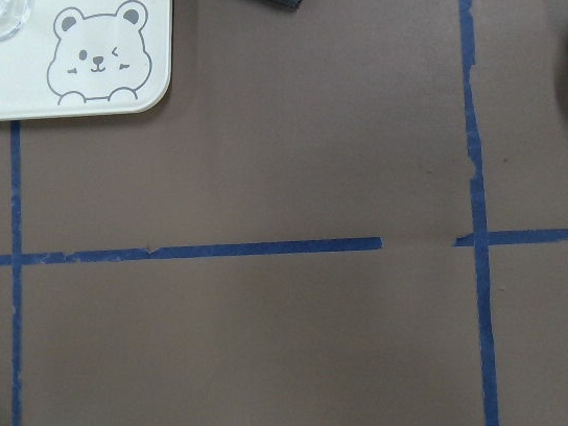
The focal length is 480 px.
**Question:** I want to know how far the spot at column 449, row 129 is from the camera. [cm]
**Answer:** 36.8 cm

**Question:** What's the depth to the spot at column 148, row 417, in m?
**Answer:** 0.404 m

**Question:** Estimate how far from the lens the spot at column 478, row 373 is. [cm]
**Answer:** 35.3 cm

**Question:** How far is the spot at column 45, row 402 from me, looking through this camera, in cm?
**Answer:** 42.5 cm

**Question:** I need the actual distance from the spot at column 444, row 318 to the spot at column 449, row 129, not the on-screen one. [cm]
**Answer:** 14.3 cm

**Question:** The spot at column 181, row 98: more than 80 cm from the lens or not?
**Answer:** no

